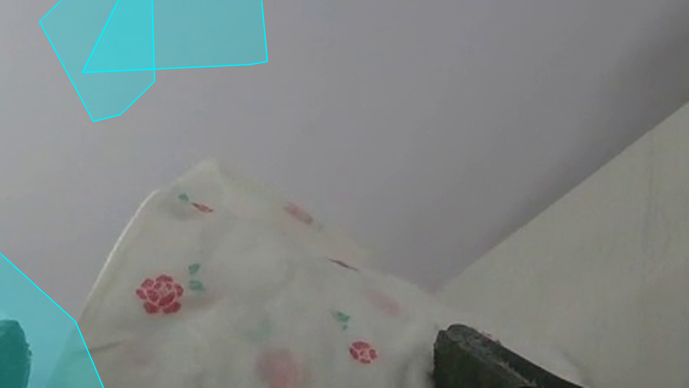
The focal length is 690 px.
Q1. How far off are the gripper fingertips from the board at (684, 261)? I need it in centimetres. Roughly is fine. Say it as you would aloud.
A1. Ten centimetres.

